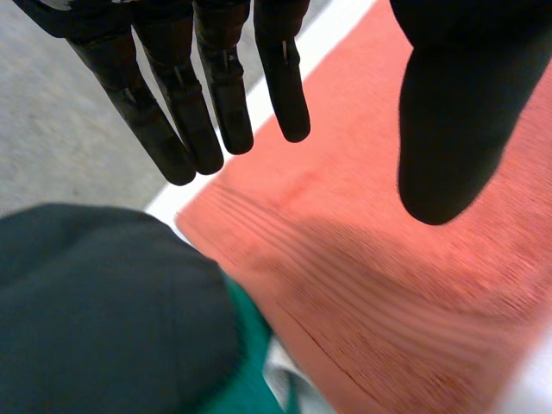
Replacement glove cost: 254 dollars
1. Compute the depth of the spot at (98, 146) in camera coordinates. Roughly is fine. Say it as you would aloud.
Fifty-five centimetres
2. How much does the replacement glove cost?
The replacement glove costs 254 dollars.
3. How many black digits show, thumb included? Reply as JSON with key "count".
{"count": 5}
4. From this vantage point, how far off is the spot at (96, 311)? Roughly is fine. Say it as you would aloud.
Seventeen centimetres
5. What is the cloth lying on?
It is lying on a white surface.
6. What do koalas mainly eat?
Eucalyptus leaves
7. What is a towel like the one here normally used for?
It is normally used for drying things or wiping them.
